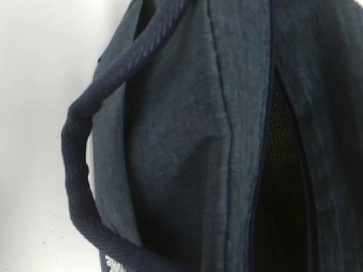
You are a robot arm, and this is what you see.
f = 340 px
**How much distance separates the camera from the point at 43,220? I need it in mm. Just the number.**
285

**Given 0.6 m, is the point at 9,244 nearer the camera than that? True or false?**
True

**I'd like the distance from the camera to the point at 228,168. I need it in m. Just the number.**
0.108

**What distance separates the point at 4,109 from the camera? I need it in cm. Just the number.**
29.8

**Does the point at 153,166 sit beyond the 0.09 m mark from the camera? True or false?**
True

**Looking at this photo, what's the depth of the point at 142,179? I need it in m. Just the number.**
0.143

